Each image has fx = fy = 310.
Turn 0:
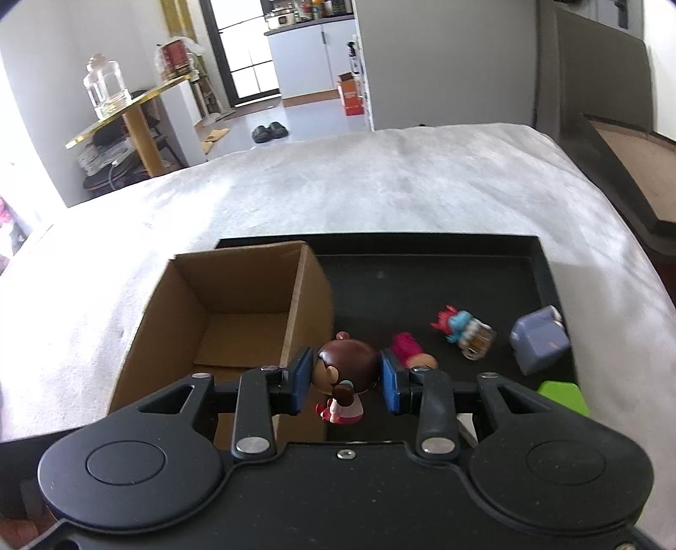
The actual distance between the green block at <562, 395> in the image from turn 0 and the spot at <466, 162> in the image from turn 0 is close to 45.1cm.
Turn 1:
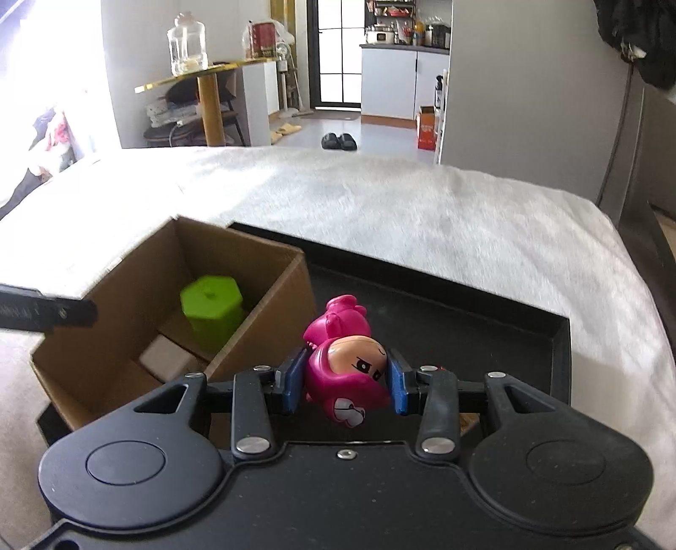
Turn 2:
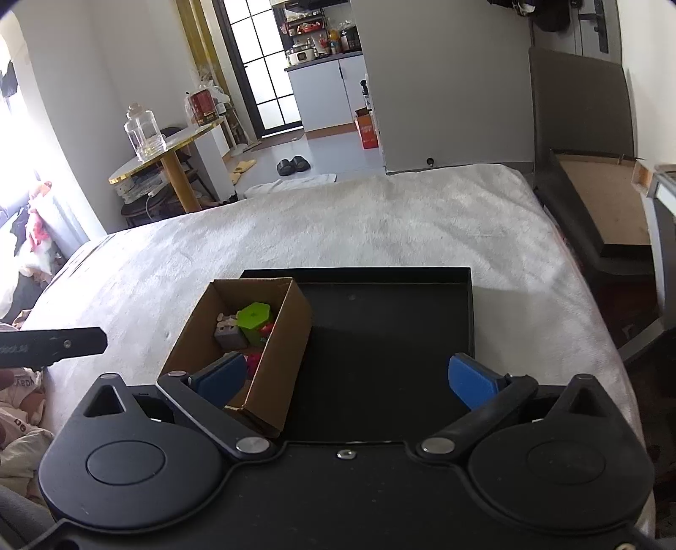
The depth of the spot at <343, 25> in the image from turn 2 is 232.6cm.
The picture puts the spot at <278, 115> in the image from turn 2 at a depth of 318.7cm.
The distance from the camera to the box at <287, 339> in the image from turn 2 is 38.9cm.
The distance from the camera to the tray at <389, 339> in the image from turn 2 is 43.7cm.
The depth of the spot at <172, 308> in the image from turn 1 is 29.2cm.
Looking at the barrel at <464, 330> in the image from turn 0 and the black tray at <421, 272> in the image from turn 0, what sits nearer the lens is the barrel.
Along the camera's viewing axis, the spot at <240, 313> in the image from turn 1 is 25.4cm out.
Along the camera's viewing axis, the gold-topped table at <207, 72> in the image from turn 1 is 73.6cm out.
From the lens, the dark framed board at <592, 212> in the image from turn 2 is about 48.5cm away.
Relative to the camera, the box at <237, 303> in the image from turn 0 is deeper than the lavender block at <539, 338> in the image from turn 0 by 9.7cm.
